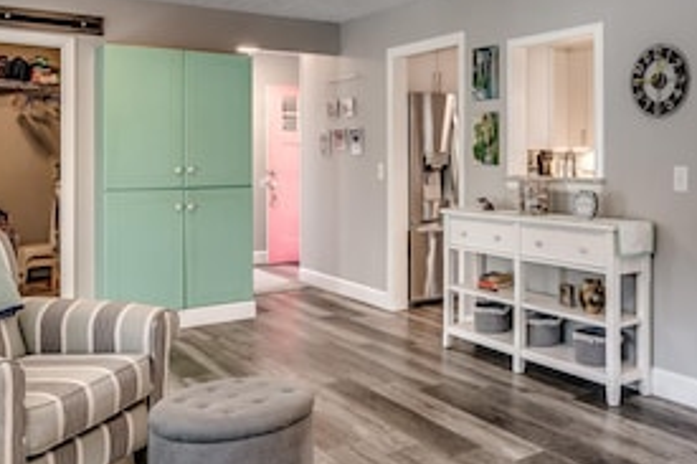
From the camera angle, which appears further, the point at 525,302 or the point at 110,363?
the point at 525,302

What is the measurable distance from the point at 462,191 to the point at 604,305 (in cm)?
172

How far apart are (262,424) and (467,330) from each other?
95.8 inches

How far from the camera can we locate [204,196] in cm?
612

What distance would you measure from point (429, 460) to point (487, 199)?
7.28 feet

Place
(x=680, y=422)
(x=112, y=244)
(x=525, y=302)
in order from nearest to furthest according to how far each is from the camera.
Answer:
(x=680, y=422) < (x=525, y=302) < (x=112, y=244)

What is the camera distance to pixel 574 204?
409 cm

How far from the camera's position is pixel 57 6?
229 inches

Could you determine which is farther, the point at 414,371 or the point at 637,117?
the point at 414,371

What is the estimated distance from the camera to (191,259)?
613 cm

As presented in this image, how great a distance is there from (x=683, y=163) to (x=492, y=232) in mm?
1374

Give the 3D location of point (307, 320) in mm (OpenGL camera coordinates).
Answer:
(-250, -671, -6019)

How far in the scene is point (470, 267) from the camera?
5132 millimetres

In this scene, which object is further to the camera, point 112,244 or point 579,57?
point 112,244

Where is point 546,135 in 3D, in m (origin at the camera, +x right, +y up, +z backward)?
(1.37, 0.66, -4.76)

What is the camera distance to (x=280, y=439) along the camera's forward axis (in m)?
2.72

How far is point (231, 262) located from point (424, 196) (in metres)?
1.64

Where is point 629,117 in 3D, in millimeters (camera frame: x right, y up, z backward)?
(1590, 636, -3790)

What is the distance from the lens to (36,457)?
2784mm

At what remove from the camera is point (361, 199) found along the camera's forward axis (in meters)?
6.58

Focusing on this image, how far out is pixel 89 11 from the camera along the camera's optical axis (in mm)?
5929

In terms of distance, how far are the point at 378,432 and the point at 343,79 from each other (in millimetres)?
3939

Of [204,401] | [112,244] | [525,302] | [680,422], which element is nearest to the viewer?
[204,401]
